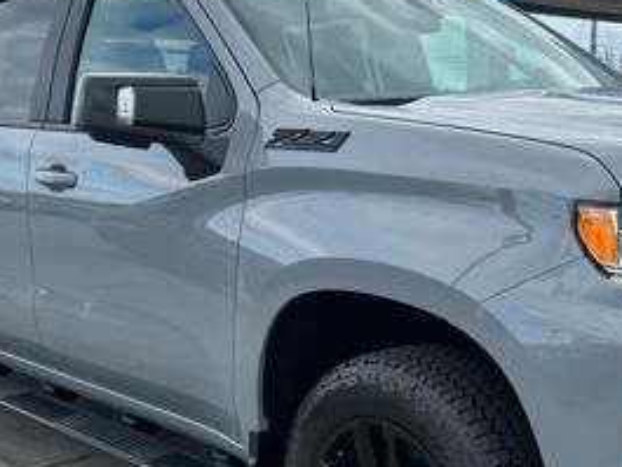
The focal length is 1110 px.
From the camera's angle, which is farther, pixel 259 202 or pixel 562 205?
pixel 259 202

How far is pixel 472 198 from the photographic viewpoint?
240cm

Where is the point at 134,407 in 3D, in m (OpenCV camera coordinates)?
(-0.56, 0.56, 3.58)

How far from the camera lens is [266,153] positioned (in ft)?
9.70

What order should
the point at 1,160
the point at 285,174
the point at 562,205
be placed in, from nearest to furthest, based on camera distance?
the point at 562,205 → the point at 285,174 → the point at 1,160

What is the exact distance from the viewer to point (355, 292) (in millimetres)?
2654

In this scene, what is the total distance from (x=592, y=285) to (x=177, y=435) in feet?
5.94

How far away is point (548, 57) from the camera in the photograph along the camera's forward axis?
12.5ft

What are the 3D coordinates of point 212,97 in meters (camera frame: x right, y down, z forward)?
(-0.27, -0.38, 3.18)

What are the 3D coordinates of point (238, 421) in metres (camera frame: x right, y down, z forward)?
(-0.20, 0.52, 3.08)

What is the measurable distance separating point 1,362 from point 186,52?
168cm

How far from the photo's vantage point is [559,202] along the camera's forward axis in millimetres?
2226

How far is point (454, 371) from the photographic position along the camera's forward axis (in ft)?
8.18

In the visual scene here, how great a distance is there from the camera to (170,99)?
9.82 feet

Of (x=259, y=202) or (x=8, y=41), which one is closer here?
(x=259, y=202)

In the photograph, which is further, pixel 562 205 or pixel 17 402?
pixel 17 402

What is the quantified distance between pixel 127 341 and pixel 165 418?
0.27 m

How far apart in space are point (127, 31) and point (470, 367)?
1.86 m

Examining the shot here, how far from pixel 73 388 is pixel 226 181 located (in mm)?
1235

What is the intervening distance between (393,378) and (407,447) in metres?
0.18

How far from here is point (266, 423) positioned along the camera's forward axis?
3.03 metres

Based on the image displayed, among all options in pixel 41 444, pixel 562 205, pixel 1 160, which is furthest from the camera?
pixel 41 444

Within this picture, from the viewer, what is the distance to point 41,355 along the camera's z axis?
408cm
